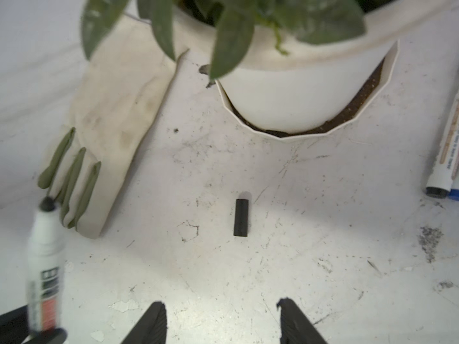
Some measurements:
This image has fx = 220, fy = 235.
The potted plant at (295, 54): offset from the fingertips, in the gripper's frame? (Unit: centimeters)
Go 3.0 cm right, 9.3 cm up and 3.2 cm forward.
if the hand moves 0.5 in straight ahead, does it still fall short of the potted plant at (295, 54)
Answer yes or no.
yes
